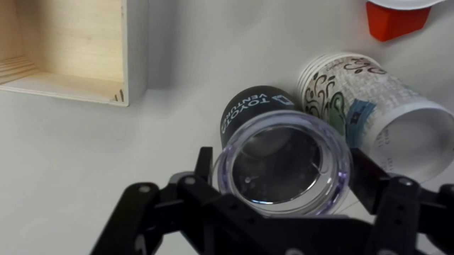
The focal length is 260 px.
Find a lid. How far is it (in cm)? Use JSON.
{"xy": [282, 165], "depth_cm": 17.2}
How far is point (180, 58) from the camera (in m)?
0.282
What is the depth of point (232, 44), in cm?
27.6
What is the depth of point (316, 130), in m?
0.159
